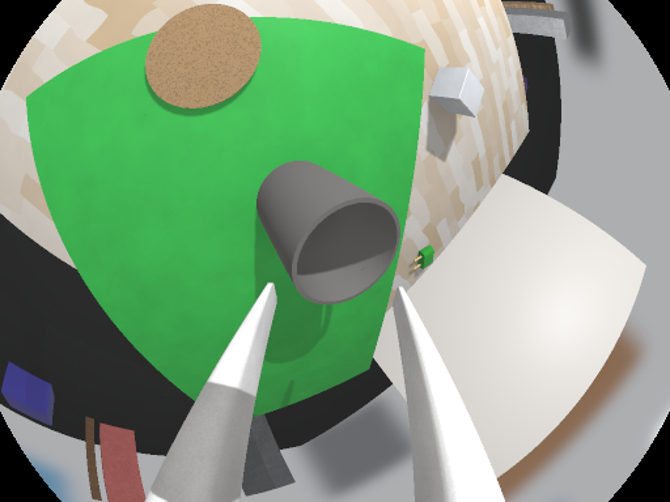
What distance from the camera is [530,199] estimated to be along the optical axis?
1.715 ft

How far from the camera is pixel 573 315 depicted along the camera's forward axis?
333 millimetres

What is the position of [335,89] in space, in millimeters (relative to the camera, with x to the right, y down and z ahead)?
(1, -145, 173)

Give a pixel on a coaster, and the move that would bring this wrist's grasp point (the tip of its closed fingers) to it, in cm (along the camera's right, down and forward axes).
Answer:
(203,55), offset (-9.6, -16.5, -1.0)

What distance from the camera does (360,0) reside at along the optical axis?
0.405ft

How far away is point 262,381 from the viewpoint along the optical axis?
363 millimetres

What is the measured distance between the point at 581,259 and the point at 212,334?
82.6 cm

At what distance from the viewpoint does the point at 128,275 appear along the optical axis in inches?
6.40

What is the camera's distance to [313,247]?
0.217 metres

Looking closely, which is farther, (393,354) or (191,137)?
(393,354)

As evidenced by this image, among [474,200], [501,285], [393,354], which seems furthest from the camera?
[393,354]

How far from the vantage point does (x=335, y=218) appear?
0.226m

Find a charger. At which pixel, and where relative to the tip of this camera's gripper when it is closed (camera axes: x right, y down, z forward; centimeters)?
(424, 258), offset (14.7, -1.0, 24.3)

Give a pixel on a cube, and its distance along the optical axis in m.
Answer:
[457, 90], 0.184 m

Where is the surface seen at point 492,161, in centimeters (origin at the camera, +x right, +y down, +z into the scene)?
(30.5, -17.4, 35.2)

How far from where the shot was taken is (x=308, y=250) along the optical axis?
8.40 inches

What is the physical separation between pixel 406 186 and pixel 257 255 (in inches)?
7.79

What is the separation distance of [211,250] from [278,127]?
0.421ft

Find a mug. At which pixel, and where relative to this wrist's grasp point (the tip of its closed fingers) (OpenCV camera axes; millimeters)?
[336, 242], offset (2, -30, 96)

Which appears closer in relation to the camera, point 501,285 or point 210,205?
point 210,205

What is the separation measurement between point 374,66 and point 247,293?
0.278 m
